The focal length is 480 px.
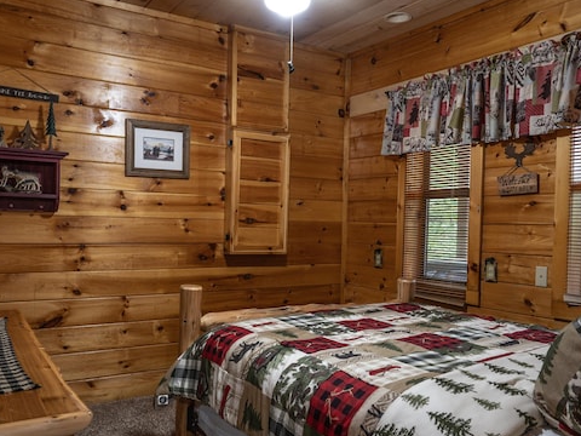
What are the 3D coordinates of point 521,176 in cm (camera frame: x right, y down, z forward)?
(138, -25, 293)

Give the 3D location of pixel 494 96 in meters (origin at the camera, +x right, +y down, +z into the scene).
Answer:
(1.24, -0.74, 2.98)

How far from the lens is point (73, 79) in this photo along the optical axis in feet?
10.0

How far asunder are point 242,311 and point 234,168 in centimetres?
123

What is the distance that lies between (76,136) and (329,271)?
89.1 inches

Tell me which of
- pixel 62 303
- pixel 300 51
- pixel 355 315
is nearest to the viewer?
pixel 355 315

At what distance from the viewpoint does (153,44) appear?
10.9ft

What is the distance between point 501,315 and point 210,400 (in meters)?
1.92

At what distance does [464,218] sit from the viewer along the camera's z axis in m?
3.30

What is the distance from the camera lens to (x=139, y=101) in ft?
10.7

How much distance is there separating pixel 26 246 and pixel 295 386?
213 centimetres

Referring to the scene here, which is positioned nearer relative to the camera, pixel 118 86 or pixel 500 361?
pixel 500 361

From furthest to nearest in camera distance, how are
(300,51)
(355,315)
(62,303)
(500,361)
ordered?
1. (300,51)
2. (62,303)
3. (355,315)
4. (500,361)

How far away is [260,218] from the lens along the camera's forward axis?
3710 millimetres

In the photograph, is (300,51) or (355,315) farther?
(300,51)

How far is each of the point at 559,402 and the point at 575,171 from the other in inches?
72.5

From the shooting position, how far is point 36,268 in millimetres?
2967

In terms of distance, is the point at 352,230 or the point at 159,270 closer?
the point at 159,270

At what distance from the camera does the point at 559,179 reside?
2736mm

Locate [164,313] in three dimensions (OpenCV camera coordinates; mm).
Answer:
(-892, 669, 3390)

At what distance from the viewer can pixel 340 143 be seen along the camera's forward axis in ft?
13.8

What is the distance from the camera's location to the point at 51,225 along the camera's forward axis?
3.00 metres

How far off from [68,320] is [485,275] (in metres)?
2.68
